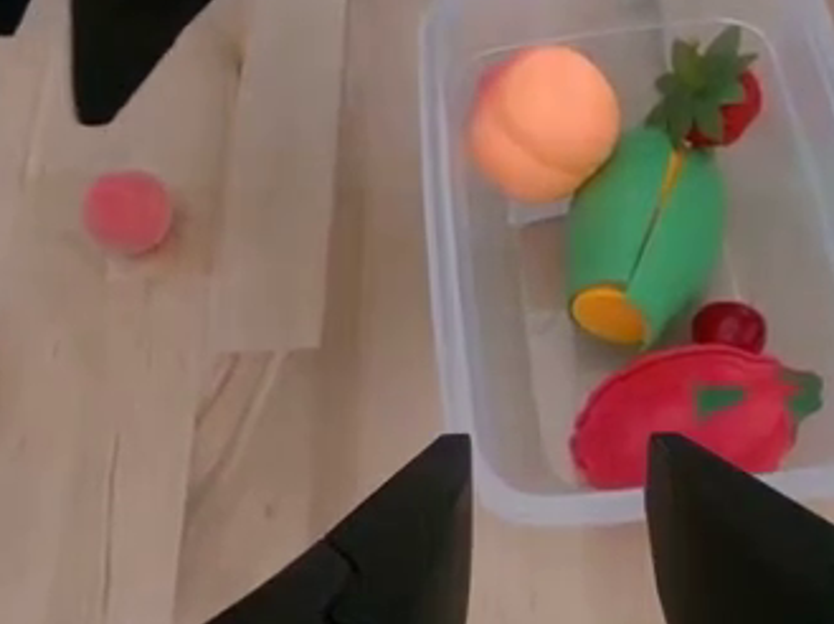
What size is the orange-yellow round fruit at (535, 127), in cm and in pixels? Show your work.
Real size ≈ 4.8 cm
Edge pixels: (487, 176), (597, 66)
Size in the image = √((597 − 487)² + (176 − 66)²) = 156 px
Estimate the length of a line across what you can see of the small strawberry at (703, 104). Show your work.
Real size ≈ 3.6 cm
Edge pixels: (689, 41), (713, 145)
Size in the image = √((713 − 689)² + (145 − 41)²) = 107 px
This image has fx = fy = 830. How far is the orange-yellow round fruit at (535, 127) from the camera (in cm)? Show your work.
Distance from the camera = focal length × real size ÷ size in the image = 830 × 4.8 ÷ 156 = 25.5 cm
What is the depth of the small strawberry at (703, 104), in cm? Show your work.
Distance from the camera = focal length × real size ÷ size in the image = 830 × 3.6 ÷ 107 = 27.9 cm
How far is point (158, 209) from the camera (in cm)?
32.3
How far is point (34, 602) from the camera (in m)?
0.281
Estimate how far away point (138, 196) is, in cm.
31.7
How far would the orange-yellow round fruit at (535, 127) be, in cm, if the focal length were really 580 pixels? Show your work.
Distance from the camera = focal length × real size ÷ size in the image = 580 × 4.8 ÷ 156 = 17.8 cm
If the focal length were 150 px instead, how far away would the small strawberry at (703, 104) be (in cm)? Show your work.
Distance from the camera = focal length × real size ÷ size in the image = 150 × 3.6 ÷ 107 = 5.0 cm
